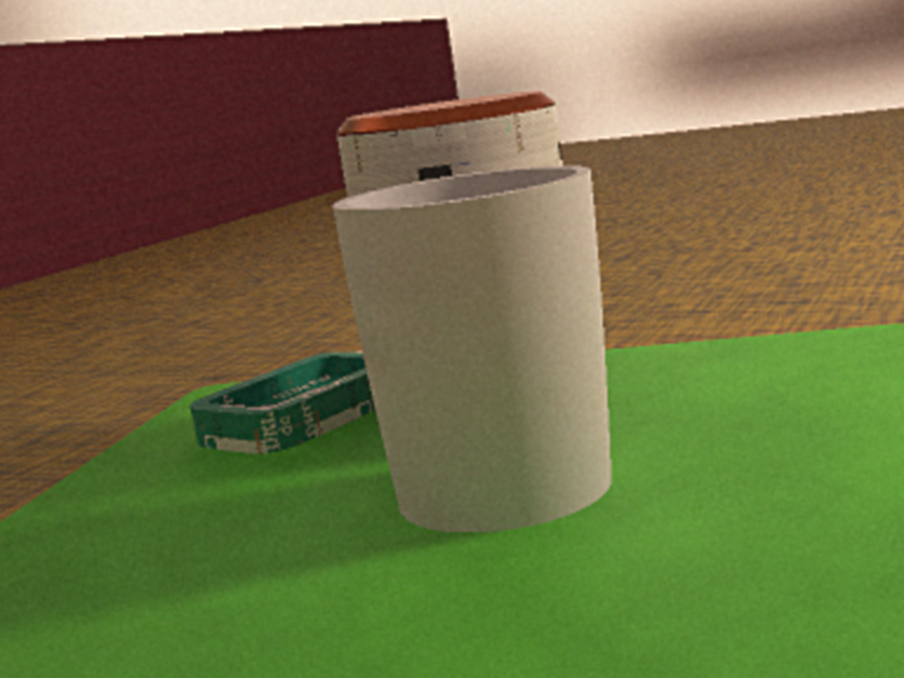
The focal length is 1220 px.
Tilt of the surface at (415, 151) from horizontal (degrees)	90 degrees
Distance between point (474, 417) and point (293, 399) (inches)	5 in
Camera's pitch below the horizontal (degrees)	12 degrees
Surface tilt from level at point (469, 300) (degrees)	88 degrees
